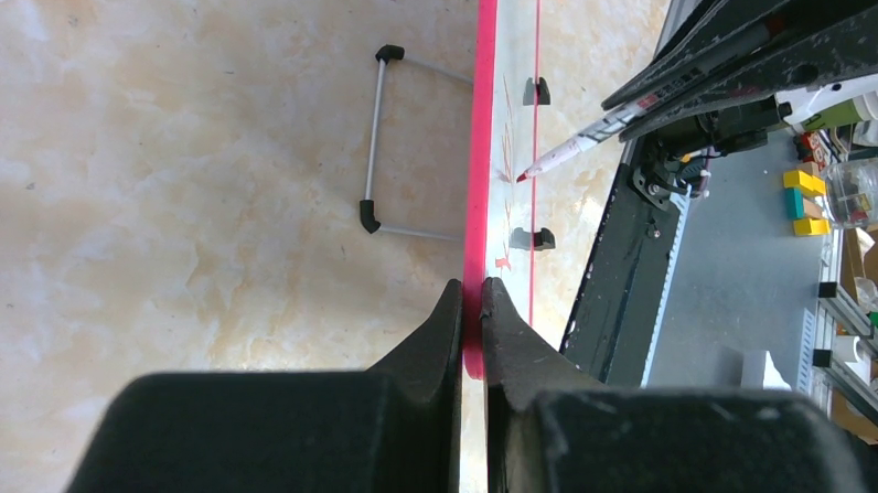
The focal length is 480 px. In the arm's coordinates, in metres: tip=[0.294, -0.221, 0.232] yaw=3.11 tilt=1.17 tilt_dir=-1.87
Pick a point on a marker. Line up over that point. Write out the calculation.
Marker: at (755, 38)
Spot straight below the gripper: (306, 314)
Error right in the picture ≈ 0.092 m
Error up in the picture ≈ 0.095 m
Picture right, in the arm's axes = (cos(yaw), sin(yaw)) = (cos(3.11), sin(3.11)) = (-1.000, 0.032)
Picture up, in the arm's axes = (-sin(yaw), cos(yaw)) = (-0.032, -1.000)
Move = error right · picture right + error up · picture up = 0.092 · (-1.000, 0.032) + 0.095 · (-0.032, -1.000) = (-0.095, -0.092) m
Target = tip + move = (0.294, -0.221) + (-0.095, -0.092) = (0.199, -0.313) m
Length of the move = √((-0.095)² + (-0.092)²) = 0.132 m
Lined up to begin with (within 0.02 m)? 0.132 ≥ 0.02, so no
